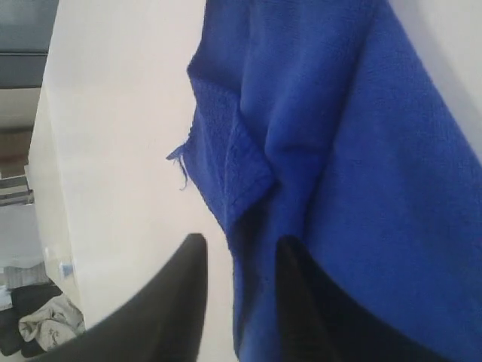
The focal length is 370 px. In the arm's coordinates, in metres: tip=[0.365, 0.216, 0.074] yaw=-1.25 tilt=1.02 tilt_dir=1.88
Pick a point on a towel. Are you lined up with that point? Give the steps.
Towel: pixel (338, 151)
Going straight down, the gripper lands at: (352, 224)
Offset right in the picture ≈ -0.012 m
Offset up in the picture ≈ 0.027 m
Picture right, in the arm's axes = (cos(yaw), sin(yaw)) = (cos(-1.25), sin(-1.25)) = (0.315, -0.949)
Picture up, in the arm's axes = (-sin(yaw), cos(yaw)) = (0.949, 0.315)
Move = offset right · picture right + offset up · picture up = -0.012 · (0.315, -0.949) + 0.027 · (0.949, 0.315) = (0.022, 0.020) m
New position = tip + move = (0.365, 0.216) + (0.022, 0.020) = (0.387, 0.236) m
Length of the move = √(0.022² + 0.020²) = 0.030 m
Lined up (within 0.02 m)? 0.030 ≥ 0.02, so no
